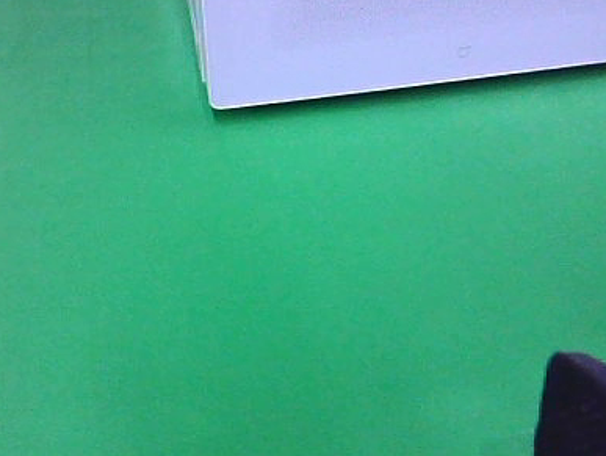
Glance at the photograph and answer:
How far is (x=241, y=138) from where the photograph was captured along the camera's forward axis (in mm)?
517

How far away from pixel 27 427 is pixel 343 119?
0.925ft

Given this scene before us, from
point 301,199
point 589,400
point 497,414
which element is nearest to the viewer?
point 589,400

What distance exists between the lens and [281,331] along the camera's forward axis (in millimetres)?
419

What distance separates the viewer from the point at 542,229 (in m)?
0.469

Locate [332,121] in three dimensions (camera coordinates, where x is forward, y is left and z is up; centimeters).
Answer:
(52.8, -2.0, 7.2)

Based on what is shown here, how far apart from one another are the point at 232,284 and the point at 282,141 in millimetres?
120

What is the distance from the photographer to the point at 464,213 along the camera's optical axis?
1.559 ft

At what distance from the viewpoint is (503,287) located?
1.446 feet

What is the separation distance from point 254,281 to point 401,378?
0.098 meters

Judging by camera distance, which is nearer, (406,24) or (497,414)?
(497,414)

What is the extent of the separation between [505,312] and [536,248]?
51mm

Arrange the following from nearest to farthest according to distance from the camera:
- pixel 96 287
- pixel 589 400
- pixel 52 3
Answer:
pixel 589 400, pixel 96 287, pixel 52 3

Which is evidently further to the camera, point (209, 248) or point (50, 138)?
point (50, 138)

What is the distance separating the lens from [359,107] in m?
0.537

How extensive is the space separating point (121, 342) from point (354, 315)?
0.419 feet

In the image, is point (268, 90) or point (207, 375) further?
point (268, 90)

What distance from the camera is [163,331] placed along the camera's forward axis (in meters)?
0.418

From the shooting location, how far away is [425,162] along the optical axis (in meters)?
0.503

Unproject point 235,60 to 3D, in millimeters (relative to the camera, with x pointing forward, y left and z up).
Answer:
(476, 42, 104)

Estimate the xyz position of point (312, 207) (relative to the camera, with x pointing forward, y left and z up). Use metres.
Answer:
(0.478, -0.006, 0.013)

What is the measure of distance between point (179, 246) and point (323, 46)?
156mm

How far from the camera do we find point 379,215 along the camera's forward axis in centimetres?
47.4
